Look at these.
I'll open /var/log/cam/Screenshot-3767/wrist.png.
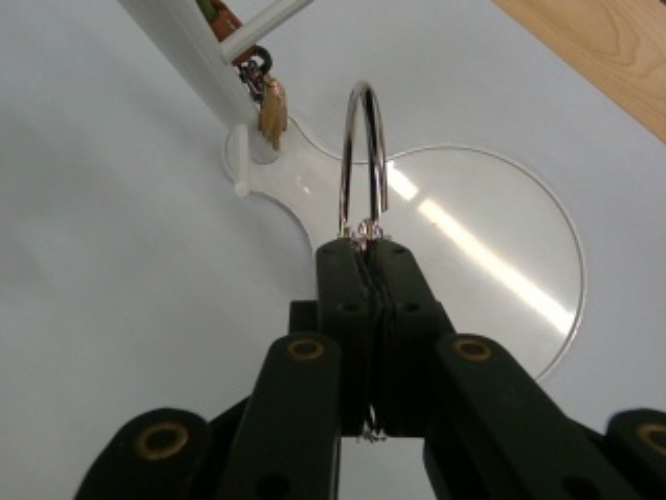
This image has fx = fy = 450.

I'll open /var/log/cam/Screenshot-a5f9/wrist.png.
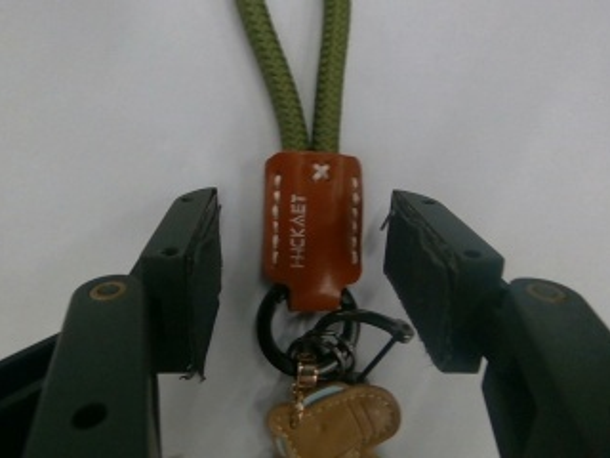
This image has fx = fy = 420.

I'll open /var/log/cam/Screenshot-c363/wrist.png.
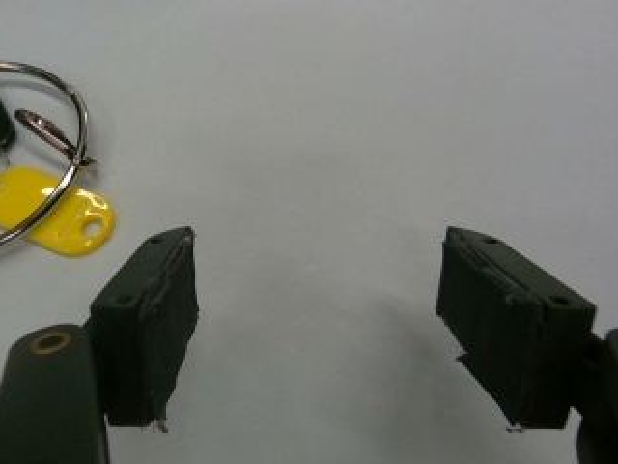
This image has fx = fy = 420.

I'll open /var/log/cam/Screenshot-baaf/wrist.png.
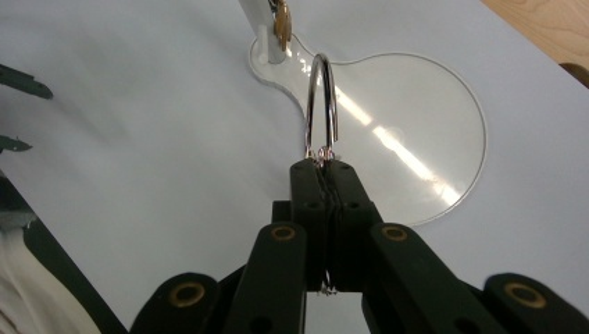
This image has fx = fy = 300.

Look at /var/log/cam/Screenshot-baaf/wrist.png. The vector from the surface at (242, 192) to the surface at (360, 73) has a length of 17 centimeters.
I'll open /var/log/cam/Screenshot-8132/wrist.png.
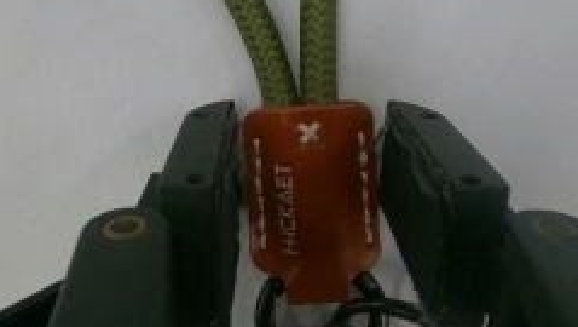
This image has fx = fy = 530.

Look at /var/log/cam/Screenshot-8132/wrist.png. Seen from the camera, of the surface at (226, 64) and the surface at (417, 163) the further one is the surface at (226, 64).
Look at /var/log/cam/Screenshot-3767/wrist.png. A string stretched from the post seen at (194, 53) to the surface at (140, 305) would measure 21 centimeters.
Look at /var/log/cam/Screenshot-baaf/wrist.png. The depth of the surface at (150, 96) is 34 centimeters.
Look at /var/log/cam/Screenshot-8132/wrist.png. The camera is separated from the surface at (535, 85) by 11 centimeters.
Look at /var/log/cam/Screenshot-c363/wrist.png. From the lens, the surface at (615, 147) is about 16 centimeters away.
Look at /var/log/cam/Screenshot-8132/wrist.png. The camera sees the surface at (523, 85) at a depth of 11 centimeters.
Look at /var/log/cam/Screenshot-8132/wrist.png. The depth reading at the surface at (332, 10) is 10 centimeters.
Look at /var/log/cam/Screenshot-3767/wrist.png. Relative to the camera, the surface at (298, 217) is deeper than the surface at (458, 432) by 23 centimeters.
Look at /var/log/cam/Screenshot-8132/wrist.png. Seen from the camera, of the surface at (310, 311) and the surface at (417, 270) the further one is the surface at (310, 311).
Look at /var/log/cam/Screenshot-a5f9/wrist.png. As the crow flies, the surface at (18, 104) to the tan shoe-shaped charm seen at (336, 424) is 12 centimeters.
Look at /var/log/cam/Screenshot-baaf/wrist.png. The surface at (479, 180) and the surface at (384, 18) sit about 19 centimeters from each other.
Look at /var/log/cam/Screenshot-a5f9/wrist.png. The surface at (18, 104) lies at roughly 10 centimeters from the camera.
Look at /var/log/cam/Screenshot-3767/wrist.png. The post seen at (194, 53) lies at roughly 16 centimeters from the camera.
